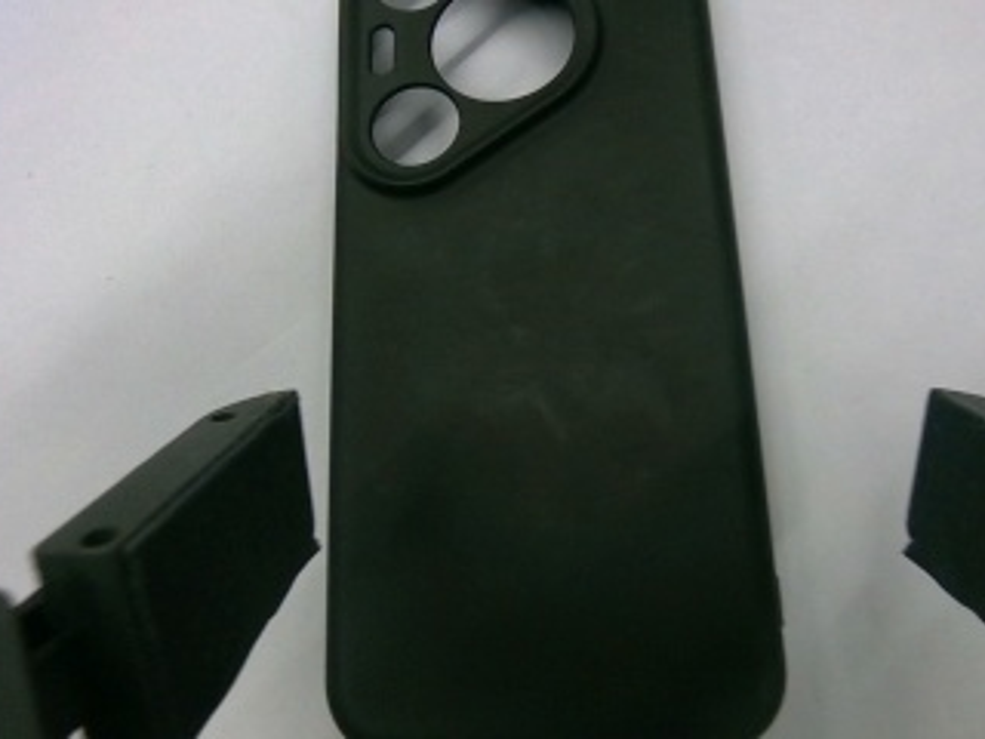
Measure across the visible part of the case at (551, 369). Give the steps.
Real span ≈ 8.0 cm
Opposite edges: (333, 369), (749, 369)
Apparent span = 749 - 333 = 416 px
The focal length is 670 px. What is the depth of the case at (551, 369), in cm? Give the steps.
Distance from the camera = focal length * real span / apparent span = 670 * 8.0 / 416 = 12.9 cm
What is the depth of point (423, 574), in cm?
12.2
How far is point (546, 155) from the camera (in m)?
0.136
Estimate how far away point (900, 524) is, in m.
0.123
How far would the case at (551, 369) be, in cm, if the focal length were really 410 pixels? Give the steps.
Distance from the camera = focal length * real span / apparent span = 410 * 8.0 / 416 = 7.9 cm
